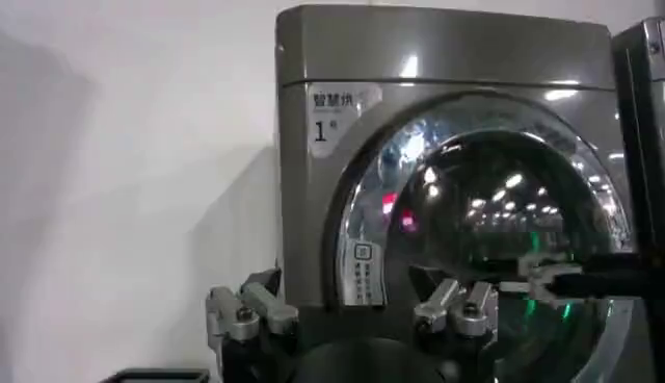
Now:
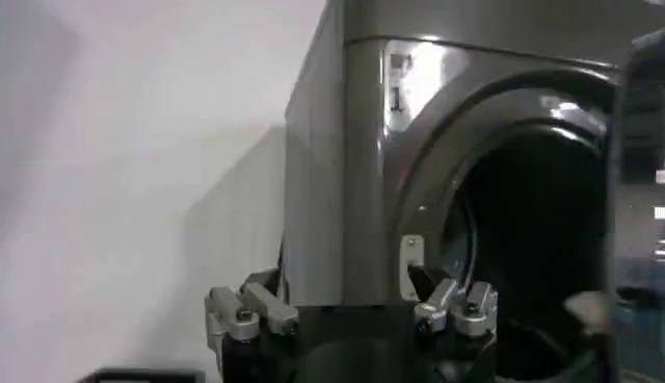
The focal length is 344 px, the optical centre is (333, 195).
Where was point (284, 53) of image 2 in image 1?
[271, 77]
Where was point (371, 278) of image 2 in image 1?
[306, 282]
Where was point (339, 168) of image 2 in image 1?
[278, 191]
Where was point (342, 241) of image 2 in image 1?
[282, 253]
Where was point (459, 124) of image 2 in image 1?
[379, 147]
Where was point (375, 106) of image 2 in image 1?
[303, 139]
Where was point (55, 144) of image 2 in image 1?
[77, 176]
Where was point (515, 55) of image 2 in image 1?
[428, 82]
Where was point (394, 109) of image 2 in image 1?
[318, 140]
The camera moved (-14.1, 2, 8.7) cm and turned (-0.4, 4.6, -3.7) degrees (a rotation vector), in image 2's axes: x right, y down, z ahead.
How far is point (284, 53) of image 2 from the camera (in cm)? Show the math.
In image 1: (271, 77)
Lens distortion: small
With the camera's turn undone = (271, 77) rotated by (0.4, -4.6, 3.7) degrees = (250, 68)
Parallax in x = 250 - 284 = -34 px
Pixels from centre = 250 - 333 = -83 px
Depth = (focal length · move right - pixels from centre · move ahead) / parallax = (344 · (-14.1) - (-83) · 8.7) / (-34) = (-4850.4 - (-722.1)) / (-34) = -4128.3 / (-34) = 121.4 cm
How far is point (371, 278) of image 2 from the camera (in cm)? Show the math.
In image 1: (306, 282)
Lens distortion: small
With the camera's turn undone = (306, 282) rotated by (0.4, -4.6, 3.7) degrees = (273, 277)
Parallax in x = 273 - 371 = -98 px
Pixels from centre = 273 - 333 = -60 px
Depth = (focal length · move right - pixels from centre · move ahead) / parallax = (344 · (-14.1) - (-60) · 8.7) / (-98) = (-4850.4 - (-522)) / (-98) = -4328.4 / (-98) = 44.2 cm
